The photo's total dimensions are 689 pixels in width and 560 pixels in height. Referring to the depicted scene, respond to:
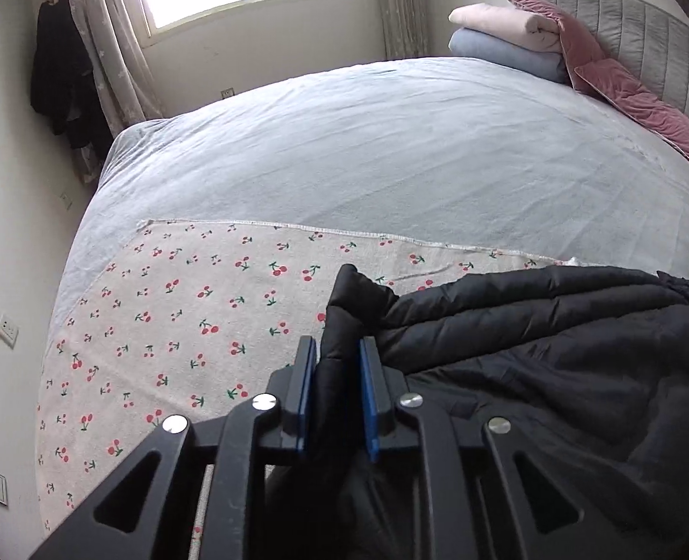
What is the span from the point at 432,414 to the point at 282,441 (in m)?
0.041

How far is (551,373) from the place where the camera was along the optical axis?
4.97 inches

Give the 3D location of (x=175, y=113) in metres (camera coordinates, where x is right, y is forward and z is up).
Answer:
(-1.024, 1.344, 1.020)

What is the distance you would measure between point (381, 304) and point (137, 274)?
246mm

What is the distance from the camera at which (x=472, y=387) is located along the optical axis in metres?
0.133

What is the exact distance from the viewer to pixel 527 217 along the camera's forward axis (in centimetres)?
24.6

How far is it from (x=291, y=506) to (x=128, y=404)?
5.60 inches

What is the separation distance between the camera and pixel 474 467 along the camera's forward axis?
63mm

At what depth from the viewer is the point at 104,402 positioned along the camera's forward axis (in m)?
0.149

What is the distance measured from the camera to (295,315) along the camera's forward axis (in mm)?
195

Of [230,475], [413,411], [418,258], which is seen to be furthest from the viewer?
[418,258]

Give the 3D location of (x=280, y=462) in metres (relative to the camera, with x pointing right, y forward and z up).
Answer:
(-0.017, 0.065, -0.049)

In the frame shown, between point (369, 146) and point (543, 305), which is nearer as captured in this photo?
point (543, 305)

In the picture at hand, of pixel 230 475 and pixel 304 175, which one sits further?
pixel 304 175

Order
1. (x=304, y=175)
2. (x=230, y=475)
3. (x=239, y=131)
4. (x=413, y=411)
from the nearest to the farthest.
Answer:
(x=230, y=475) < (x=413, y=411) < (x=304, y=175) < (x=239, y=131)

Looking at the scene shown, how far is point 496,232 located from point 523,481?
226mm

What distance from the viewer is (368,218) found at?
0.853 feet

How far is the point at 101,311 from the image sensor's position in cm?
21.2

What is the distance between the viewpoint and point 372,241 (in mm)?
238

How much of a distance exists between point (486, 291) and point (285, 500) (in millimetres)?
152

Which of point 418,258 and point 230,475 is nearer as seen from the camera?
point 230,475

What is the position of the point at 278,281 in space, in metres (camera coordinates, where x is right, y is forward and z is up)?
(-0.050, 0.219, -0.001)

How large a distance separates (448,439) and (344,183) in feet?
0.946
